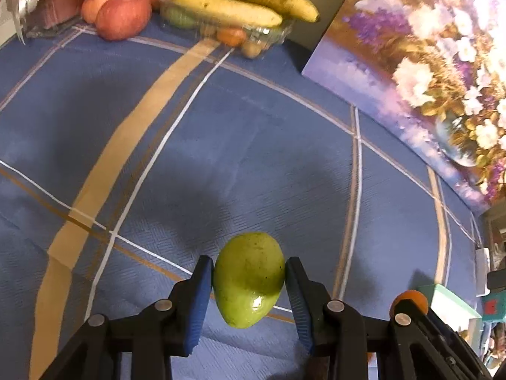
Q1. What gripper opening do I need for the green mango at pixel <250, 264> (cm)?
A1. 3 cm, roughly.

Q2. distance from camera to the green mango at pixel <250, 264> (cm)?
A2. It's roughly 10 cm from the lens.

